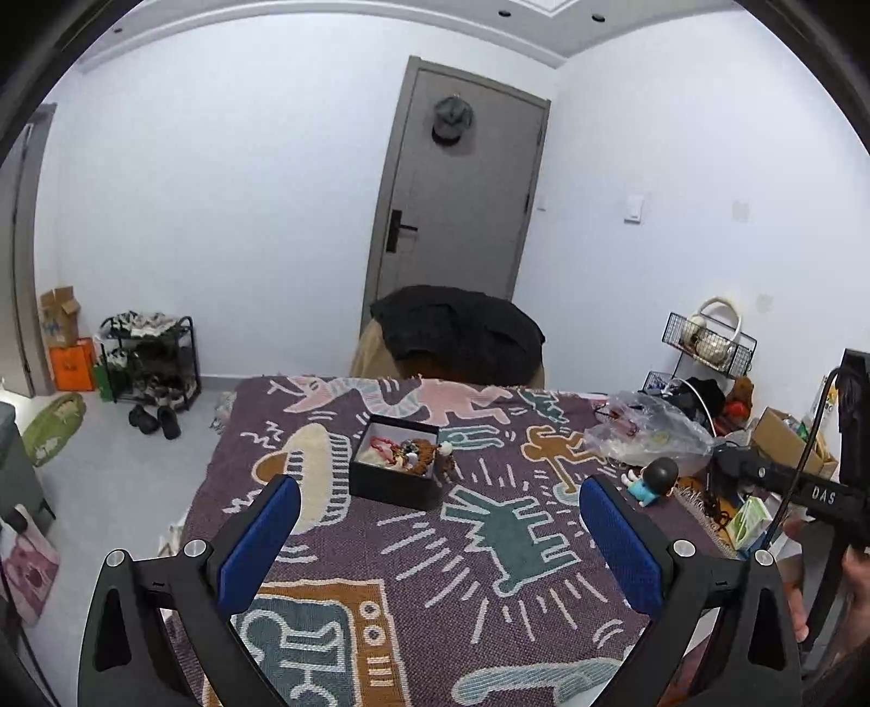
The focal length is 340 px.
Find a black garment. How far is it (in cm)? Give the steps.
Position in the image: (478, 335)
Opposite edges: (371, 308), (541, 355)
Size in pixels = √((541 - 371)² + (355 - 308)²) = 176 px
True size ≈ 49.0 cm
Depth = focal length × true size / size in pixels = 340 × 49.0 / 176 = 94.7 cm
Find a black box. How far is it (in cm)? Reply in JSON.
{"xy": [370, 482], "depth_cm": 39.6}
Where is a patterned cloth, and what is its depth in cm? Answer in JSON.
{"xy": [490, 600], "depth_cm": 30.0}
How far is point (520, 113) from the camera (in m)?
1.472
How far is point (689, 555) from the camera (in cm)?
5.9
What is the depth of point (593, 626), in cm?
26.7
